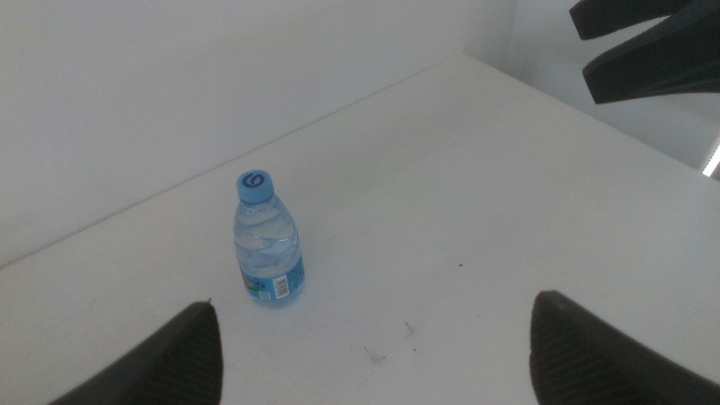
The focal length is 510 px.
What is the depth gap between the gripper fingertips and the bottle, along the approach direction only (mm)? A rough figure will do. Just the number. 334
Estimate how far the bottle sits to the left or right of the gripper tips. Measure in mm. A rough figure will do. Just the number. Count left as positive. 90
